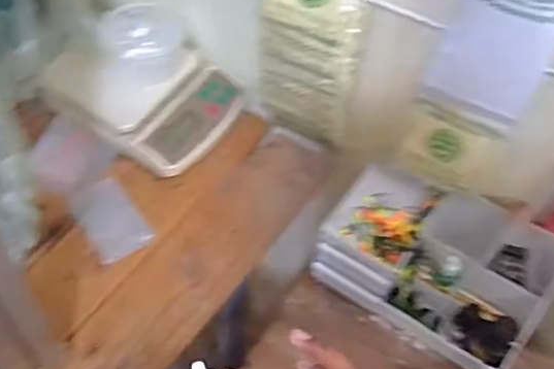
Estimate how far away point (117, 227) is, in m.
0.71
